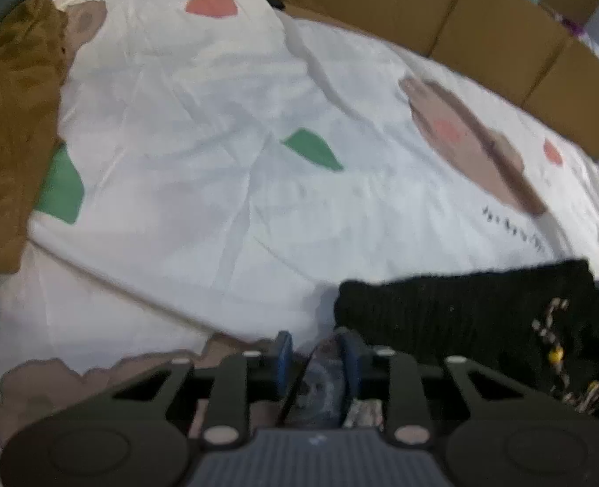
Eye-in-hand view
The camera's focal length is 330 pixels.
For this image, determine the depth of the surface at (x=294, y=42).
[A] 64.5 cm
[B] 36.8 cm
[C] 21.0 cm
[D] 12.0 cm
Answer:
[B]
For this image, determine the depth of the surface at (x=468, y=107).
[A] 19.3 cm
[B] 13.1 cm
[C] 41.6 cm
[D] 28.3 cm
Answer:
[C]
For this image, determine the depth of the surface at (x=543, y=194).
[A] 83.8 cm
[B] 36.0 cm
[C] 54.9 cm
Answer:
[B]
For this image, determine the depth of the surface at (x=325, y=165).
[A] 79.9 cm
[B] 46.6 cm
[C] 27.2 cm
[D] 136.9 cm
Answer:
[C]
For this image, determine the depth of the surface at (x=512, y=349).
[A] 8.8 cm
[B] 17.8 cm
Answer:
[B]
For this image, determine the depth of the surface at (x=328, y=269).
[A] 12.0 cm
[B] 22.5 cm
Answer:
[B]
